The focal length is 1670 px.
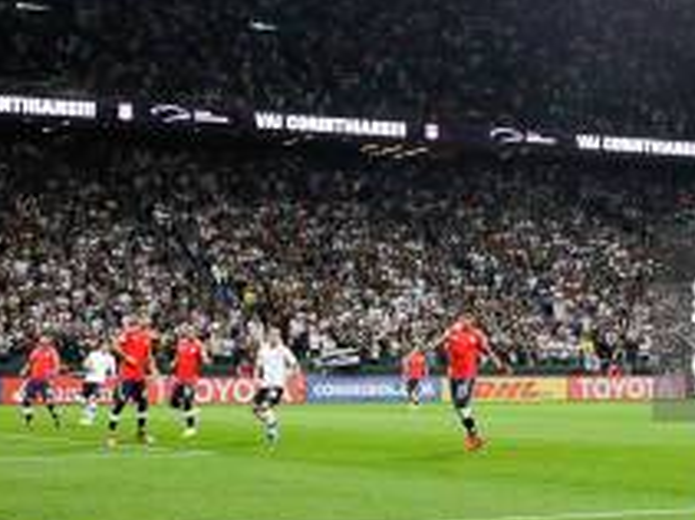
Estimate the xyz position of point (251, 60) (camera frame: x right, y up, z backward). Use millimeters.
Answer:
(-3213, 6722, -56214)

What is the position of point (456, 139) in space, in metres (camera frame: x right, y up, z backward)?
(3.64, 4.02, -55.62)

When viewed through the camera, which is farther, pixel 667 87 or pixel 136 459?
pixel 667 87

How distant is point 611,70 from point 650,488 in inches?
1750

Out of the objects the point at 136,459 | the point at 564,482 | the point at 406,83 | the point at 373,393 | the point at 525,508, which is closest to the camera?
the point at 525,508

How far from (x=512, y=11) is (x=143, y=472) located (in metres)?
43.8

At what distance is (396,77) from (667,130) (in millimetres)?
10020

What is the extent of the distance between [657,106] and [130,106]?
2069cm

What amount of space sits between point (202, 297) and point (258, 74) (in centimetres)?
950

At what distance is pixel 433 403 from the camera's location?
157 feet

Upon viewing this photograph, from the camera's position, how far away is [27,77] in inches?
2043

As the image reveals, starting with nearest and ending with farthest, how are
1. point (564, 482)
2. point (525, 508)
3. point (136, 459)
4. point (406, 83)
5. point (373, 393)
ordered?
point (525, 508) → point (564, 482) → point (136, 459) → point (373, 393) → point (406, 83)

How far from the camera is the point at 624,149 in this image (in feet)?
191

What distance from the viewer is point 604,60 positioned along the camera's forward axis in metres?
62.4

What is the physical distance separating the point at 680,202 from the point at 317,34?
15244mm

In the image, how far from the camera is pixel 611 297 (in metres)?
55.9

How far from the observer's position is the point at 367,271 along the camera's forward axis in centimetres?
5335

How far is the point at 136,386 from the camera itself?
92.7ft

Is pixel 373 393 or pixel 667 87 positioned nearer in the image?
pixel 373 393

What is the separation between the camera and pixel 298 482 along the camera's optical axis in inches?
795

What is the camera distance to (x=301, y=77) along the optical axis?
2226 inches

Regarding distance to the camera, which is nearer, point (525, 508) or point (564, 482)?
point (525, 508)

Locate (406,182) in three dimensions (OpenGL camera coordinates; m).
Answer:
(2.09, 2.72, -58.45)
